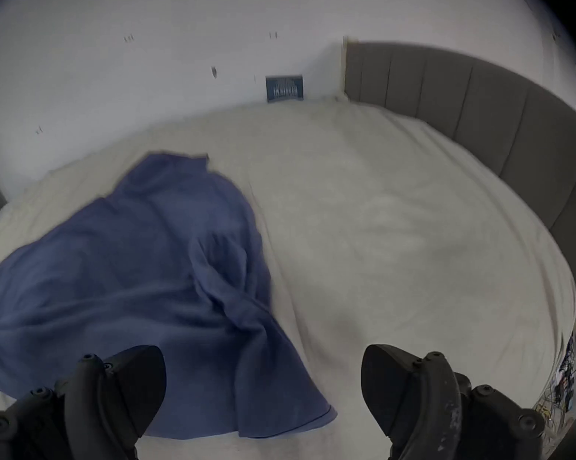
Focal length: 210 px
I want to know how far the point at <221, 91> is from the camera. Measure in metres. 0.786 m.
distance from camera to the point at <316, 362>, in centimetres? 13.8 cm.
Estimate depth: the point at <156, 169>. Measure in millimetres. 302 mm.
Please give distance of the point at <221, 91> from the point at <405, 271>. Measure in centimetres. 97.8 cm.
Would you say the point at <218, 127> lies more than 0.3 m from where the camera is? Yep.
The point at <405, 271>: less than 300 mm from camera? Yep.
